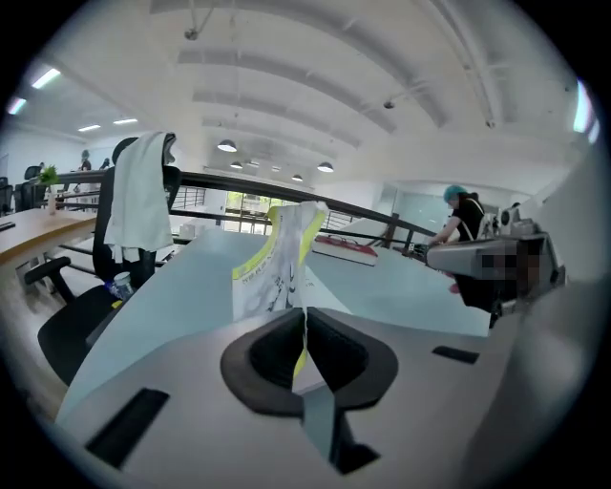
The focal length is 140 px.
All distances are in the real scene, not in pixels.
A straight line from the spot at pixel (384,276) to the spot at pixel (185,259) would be 62.5 centimeters long.
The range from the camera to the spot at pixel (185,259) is 29.9 centimeters.
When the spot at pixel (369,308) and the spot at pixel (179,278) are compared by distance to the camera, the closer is the spot at pixel (179,278).
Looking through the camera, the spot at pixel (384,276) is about 48.3 centimeters away.
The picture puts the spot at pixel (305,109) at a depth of 328.8 centimeters.
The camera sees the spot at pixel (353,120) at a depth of 343.1 centimeters.
